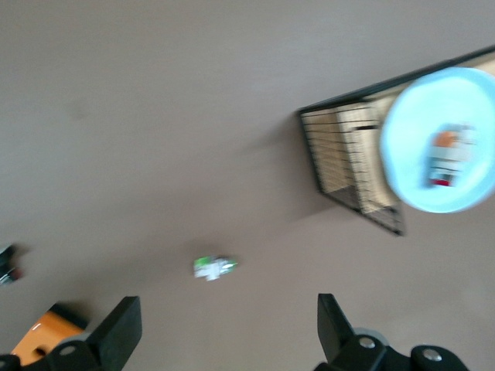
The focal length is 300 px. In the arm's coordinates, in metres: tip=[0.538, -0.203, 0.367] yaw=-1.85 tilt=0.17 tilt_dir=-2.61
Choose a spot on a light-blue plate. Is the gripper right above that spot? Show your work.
Light-blue plate: pixel (409, 154)
Where the gripper would land: (217, 181)
Offset right in the picture ≈ 0.246 m
Offset up in the picture ≈ 0.055 m
Picture right, in the arm's axes = (cos(yaw), sin(yaw)) = (cos(-1.85), sin(-1.85)) = (-0.276, -0.961)
Picture up, in the arm's axes = (-sin(yaw), cos(yaw)) = (0.961, -0.276)
Move = offset right × picture right + offset up × picture up = 0.246 × (-0.276, -0.961) + 0.055 × (0.961, -0.276) = (-0.015, -0.252) m
New position = tip + move = (0.538, -0.203) + (-0.015, -0.252) = (0.523, -0.455) m
Length of the move = √((-0.015)² + (-0.252)²) = 0.252 m
Lined up (within 0.02 m)? 0.252 ≥ 0.02, so no
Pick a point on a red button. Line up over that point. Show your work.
Red button: pixel (442, 182)
Where the gripper would land: (217, 181)
Offset right in the picture ≈ 0.292 m
Offset up in the picture ≈ 0.017 m
Picture right, in the arm's axes = (cos(yaw), sin(yaw)) = (cos(-1.85), sin(-1.85)) = (-0.276, -0.961)
Picture up, in the arm's axes = (-sin(yaw), cos(yaw)) = (0.961, -0.276)
Move = offset right × picture right + offset up × picture up = 0.292 × (-0.276, -0.961) + 0.017 × (0.961, -0.276) = (-0.064, -0.285) m
New position = tip + move = (0.538, -0.203) + (-0.064, -0.285) = (0.474, -0.488) m
Length of the move = √((-0.064)² + (-0.285)²) = 0.292 m
Lined up before the move (within 0.02 m)? 0.292 ≥ 0.02, so no
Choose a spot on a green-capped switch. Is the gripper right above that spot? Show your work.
Green-capped switch: pixel (215, 267)
Where the gripper would land: (217, 181)
Offset right in the picture ≈ -0.012 m
Offset up in the picture ≈ -0.147 m
Picture right, in the arm's axes = (cos(yaw), sin(yaw)) = (cos(-1.85), sin(-1.85)) = (-0.276, -0.961)
Picture up, in the arm's axes = (-sin(yaw), cos(yaw)) = (0.961, -0.276)
Move = offset right × picture right + offset up × picture up = -0.012 × (-0.276, -0.961) + (-0.147) × (0.961, -0.276) = (-0.138, 0.052) m
New position = tip + move = (0.538, -0.203) + (-0.138, 0.052) = (0.400, -0.151) m
Length of the move = √((-0.138)² + 0.052²) = 0.147 m
Lined up (within 0.02 m)? 0.147 ≥ 0.02, so no
